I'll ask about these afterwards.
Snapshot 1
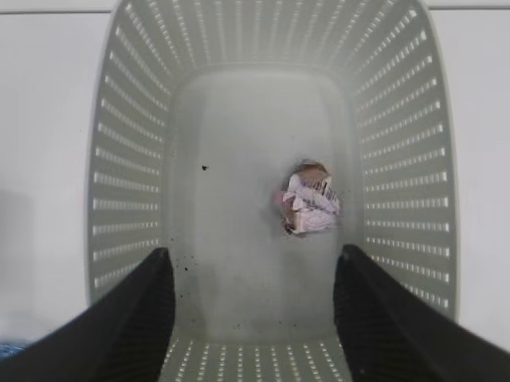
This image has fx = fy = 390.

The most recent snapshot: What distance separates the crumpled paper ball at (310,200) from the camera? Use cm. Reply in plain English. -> Seen from the camera, the crumpled paper ball at (310,200) lies at a depth of 23.7 centimetres.
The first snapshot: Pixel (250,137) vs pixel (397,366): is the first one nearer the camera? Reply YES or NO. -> NO
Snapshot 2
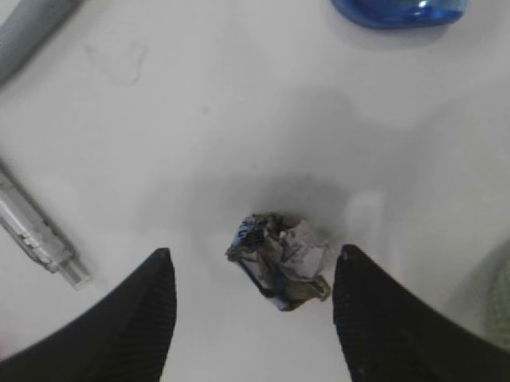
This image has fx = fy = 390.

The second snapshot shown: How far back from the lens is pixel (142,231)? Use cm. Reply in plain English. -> The range from the camera to pixel (142,231) is 15.2 centimetres.
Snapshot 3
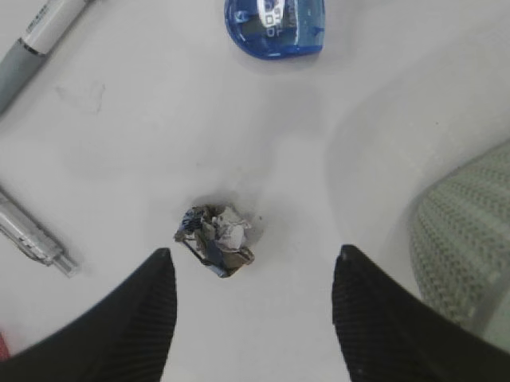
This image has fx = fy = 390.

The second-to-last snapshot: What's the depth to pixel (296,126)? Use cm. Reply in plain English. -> The distance between the camera and pixel (296,126) comes out to 13.7 centimetres.
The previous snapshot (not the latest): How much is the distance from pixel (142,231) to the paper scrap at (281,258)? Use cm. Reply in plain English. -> The 3D distance between pixel (142,231) and the paper scrap at (281,258) comes to 5.7 centimetres.
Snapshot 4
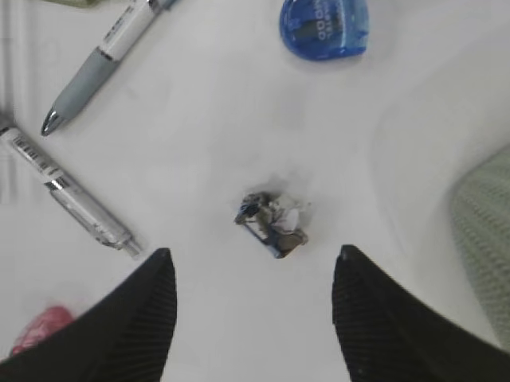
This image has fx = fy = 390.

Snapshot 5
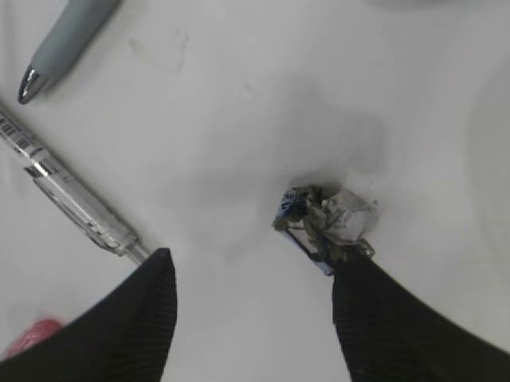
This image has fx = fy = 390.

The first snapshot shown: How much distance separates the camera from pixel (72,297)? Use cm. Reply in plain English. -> Pixel (72,297) is at a depth of 24.8 centimetres.
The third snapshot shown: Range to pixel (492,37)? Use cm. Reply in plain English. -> The distance from the camera to pixel (492,37) is 17.8 centimetres.
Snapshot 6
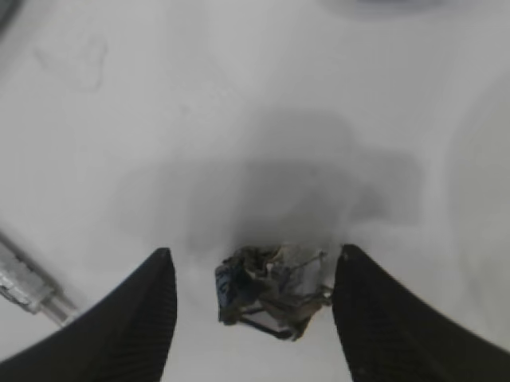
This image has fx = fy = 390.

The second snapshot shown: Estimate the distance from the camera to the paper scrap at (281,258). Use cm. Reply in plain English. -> The camera is separated from the paper scrap at (281,258) by 12.9 centimetres.
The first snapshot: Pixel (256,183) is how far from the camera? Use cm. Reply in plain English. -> From where the picture was taken, pixel (256,183) is about 25.7 centimetres away.
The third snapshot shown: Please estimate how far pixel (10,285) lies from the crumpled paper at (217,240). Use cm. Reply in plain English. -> Measured point to point, pixel (10,285) and the crumpled paper at (217,240) are 11.9 centimetres apart.
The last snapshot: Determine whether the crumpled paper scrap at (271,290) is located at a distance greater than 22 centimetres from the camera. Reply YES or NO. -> NO
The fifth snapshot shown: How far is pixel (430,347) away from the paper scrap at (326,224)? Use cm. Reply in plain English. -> Measured point to point, pixel (430,347) and the paper scrap at (326,224) are 7.5 centimetres apart.
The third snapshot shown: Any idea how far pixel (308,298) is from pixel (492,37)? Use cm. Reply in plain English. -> Pixel (308,298) and pixel (492,37) are 15.4 centimetres apart.
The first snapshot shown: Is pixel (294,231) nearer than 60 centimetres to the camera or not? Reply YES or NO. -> YES
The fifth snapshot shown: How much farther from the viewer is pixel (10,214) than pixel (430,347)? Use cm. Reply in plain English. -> The extra depth of pixel (10,214) over pixel (430,347) is 10.6 centimetres.
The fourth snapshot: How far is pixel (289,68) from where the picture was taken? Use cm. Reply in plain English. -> From the lens, pixel (289,68) is about 20.0 centimetres away.
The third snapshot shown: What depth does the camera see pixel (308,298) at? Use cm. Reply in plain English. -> The distance between the camera and pixel (308,298) comes out to 21.1 centimetres.
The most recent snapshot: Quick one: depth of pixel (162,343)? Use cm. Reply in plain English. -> Along the camera's viewing axis, pixel (162,343) is 10.3 centimetres out.
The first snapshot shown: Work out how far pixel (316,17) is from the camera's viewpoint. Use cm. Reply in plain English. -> Pixel (316,17) appears at a camera distance of 22.5 centimetres.
